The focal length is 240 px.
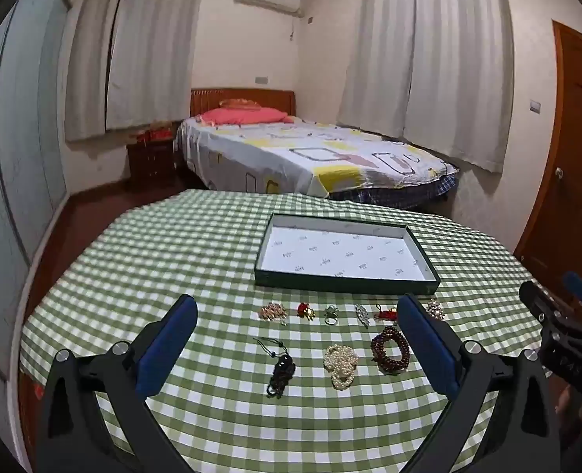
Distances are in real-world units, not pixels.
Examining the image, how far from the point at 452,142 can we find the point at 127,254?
1.951m

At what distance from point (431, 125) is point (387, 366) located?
6.211 ft

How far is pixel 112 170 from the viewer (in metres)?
1.931

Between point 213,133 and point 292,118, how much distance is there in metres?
1.272

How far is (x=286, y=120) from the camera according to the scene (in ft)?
7.414

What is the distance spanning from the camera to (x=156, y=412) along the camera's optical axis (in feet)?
0.611

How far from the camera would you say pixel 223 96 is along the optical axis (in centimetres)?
226.1

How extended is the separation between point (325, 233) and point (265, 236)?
0.493 ft

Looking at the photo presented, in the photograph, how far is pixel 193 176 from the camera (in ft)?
7.377

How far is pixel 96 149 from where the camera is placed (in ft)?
5.633

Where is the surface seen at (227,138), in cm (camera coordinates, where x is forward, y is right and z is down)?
(121.1, -34.9, -52.9)

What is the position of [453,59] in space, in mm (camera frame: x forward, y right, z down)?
(1118, 1206, -1317)

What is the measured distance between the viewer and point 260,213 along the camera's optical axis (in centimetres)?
60.4

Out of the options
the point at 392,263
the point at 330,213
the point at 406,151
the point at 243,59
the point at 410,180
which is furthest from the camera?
the point at 243,59

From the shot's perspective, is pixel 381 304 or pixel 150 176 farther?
pixel 150 176

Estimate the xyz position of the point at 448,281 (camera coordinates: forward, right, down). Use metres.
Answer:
(0.425, 0.330, 0.099)

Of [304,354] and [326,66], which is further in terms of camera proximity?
[326,66]

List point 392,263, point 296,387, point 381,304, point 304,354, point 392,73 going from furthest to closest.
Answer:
1. point 392,73
2. point 392,263
3. point 381,304
4. point 304,354
5. point 296,387

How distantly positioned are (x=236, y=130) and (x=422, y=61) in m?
1.594

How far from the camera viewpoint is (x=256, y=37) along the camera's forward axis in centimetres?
211.7

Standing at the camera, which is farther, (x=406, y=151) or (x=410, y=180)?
(x=406, y=151)

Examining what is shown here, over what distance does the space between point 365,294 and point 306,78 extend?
9.804 feet

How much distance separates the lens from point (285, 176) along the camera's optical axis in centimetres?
87.2
